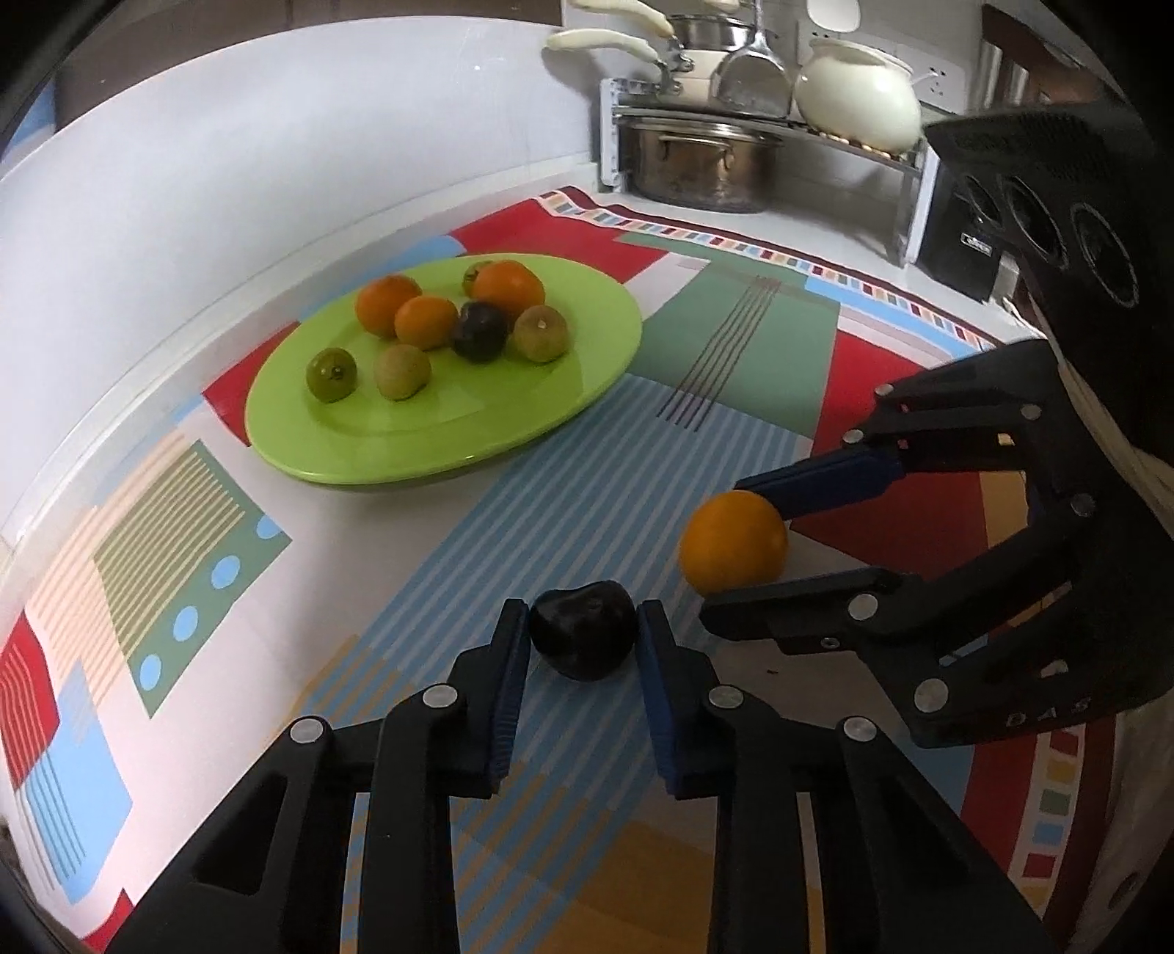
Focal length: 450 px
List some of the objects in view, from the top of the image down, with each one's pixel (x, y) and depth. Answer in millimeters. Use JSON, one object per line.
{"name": "stainless steel pot", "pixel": [723, 166], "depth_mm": 394}
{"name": "green round fruit", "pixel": [400, 370], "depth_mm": 191}
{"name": "green round fruit", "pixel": [332, 376], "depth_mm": 193}
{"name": "green oval plate", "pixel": [467, 414], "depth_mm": 192}

